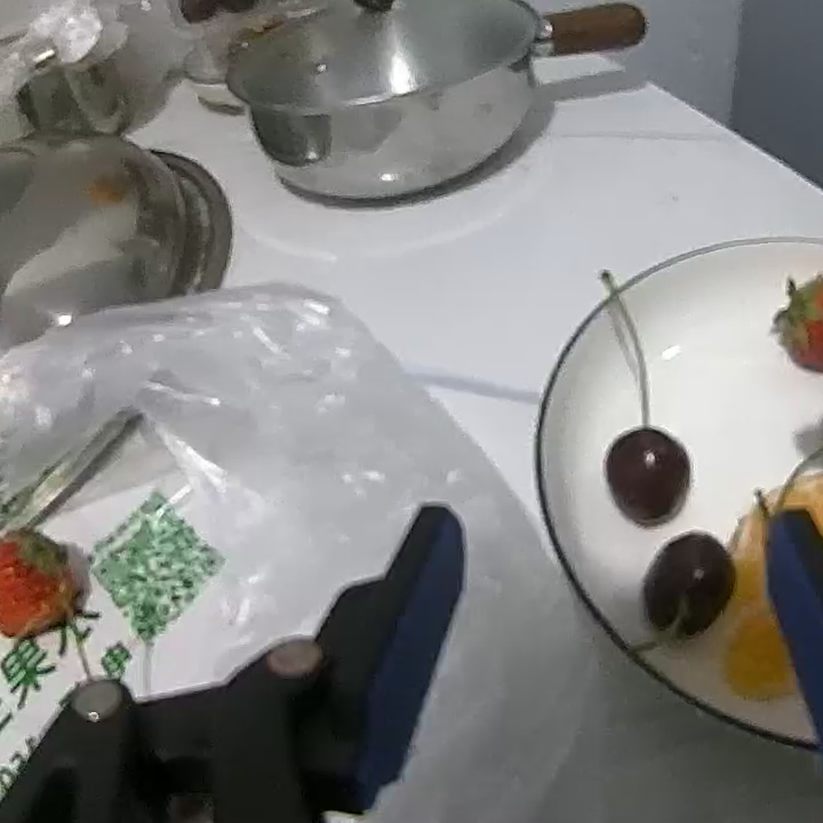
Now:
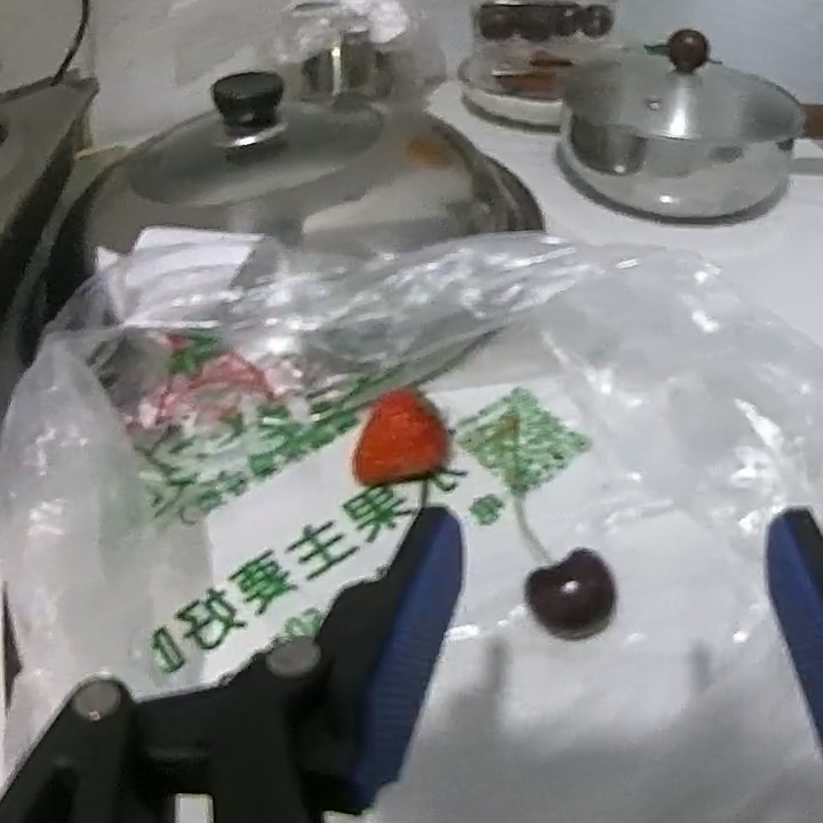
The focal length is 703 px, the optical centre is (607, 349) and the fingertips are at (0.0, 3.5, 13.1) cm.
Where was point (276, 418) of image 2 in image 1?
out of view
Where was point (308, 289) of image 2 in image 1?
out of view
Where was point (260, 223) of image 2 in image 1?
out of view
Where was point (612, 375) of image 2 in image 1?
[234, 467]
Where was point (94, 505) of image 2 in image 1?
out of view
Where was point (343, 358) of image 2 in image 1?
out of view
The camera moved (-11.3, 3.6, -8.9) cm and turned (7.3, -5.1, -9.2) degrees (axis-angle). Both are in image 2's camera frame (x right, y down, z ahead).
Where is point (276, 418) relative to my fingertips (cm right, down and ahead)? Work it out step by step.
Same point in image 1: out of view, so can't triangulate
Depth by eye: about 26.5 cm
Right of the camera: about -13.6 cm
Down from the camera: about 2.8 cm
Offset = (right, down, depth) - fingertips = (-13.6, 2.8, 26.5) - (0.0, 3.5, 13.1) = (-13.6, -0.7, 13.4) cm
Between the fingers? no
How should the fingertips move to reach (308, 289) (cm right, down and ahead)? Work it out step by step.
Same point in image 1: out of view, so can't triangulate
Depth by eye: about 25.6 cm
Right of the camera: about -11.7 cm
Down from the camera: about -2.3 cm
Offset = (right, down, depth) - fingertips = (-11.7, -2.3, 25.6) - (0.0, 3.5, 13.1) = (-11.7, -5.8, 12.5) cm
Between the fingers? no
